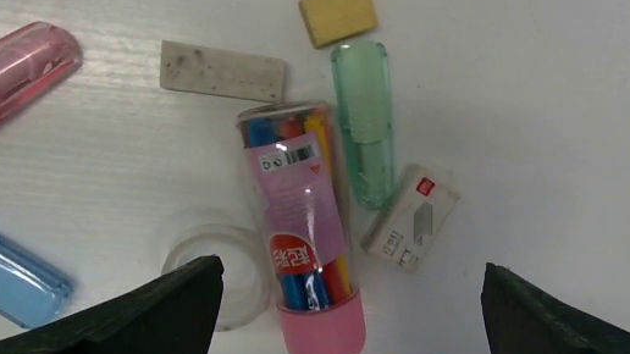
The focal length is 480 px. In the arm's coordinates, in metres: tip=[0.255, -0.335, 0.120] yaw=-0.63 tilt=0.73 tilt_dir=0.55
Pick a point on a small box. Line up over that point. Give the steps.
Small box: pixel (401, 236)
Going straight down, the gripper lands at: (305, 226)
Error right in the image: about 0.055 m
Error up in the image: about -0.014 m
Image right, in the arm's axes = (cos(yaw), sin(yaw)) = (cos(-0.63), sin(-0.63)) = (0.808, -0.589)
Image up, in the arm's axes = (-sin(yaw), cos(yaw)) = (0.589, 0.808)
Move = error right * image right + error up * image up = 0.055 * (0.808, -0.589) + (-0.014) * (0.589, 0.808) = (0.036, -0.044) m
Goal = tip + move = (0.255, -0.335) + (0.036, -0.044) = (0.291, -0.379) m
Length of the move = sqrt(0.036^2 + (-0.044)^2) = 0.057 m
Lined up already (within 0.02 m)? 0.057 >= 0.02, so no
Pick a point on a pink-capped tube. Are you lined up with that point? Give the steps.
Pink-capped tube: pixel (18, 67)
Going straight down, the gripper lands at: (305, 226)
Error right in the image: about -0.112 m
Error up in the image: about 0.067 m
Image right, in the arm's axes = (cos(yaw), sin(yaw)) = (cos(-0.63), sin(-0.63)) = (0.808, -0.589)
Image up, in the arm's axes = (-sin(yaw), cos(yaw)) = (0.589, 0.808)
Move = error right * image right + error up * image up = -0.112 * (0.808, -0.589) + 0.067 * (0.589, 0.808) = (-0.051, 0.120) m
Goal = tip + move = (0.255, -0.335) + (-0.051, 0.120) = (0.204, -0.215) m
Length of the move = sqrt((-0.051)^2 + 0.120^2) = 0.130 m
Lined up (within 0.02 m)? 0.130 >= 0.02, so no
